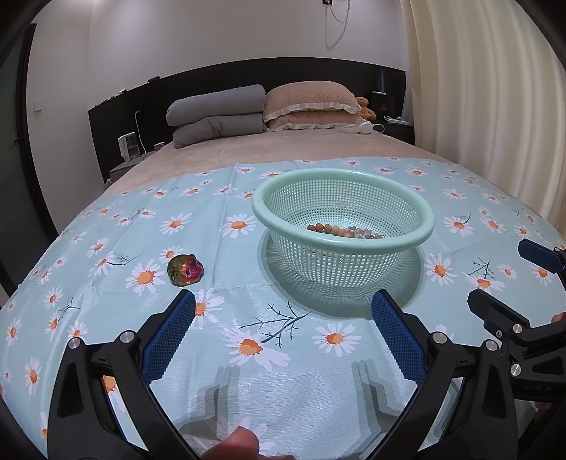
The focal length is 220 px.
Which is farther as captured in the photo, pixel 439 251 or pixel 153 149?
pixel 153 149

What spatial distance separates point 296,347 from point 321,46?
2.017 metres

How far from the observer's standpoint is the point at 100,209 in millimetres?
490

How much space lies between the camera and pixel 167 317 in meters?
0.079

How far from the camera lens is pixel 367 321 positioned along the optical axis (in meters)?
0.184

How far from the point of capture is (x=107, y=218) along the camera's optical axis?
1.369 feet

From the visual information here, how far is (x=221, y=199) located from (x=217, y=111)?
102.6 cm

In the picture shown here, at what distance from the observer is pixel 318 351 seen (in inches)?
6.40

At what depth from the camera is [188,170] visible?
67.2 centimetres

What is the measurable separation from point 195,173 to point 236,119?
0.782 m

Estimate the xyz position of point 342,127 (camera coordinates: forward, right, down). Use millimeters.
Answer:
(1262, 384, -663)

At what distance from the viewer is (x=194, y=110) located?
3.615ft

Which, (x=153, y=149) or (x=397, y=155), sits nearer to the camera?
(x=397, y=155)

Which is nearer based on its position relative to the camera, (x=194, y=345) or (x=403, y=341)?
(x=403, y=341)

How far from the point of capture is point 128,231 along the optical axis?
0.337 metres

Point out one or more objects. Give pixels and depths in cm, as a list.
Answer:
- daisy-print light-blue cloth (283,372): 14.7 cm
- light mint-green perforated plastic basket (342,241): 15.5 cm
- small iridescent rounded trinket (185,270): 23.5 cm

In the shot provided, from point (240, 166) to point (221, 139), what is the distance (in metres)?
0.788

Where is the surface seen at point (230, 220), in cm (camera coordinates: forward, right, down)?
(33.6, -8.3, -1.5)
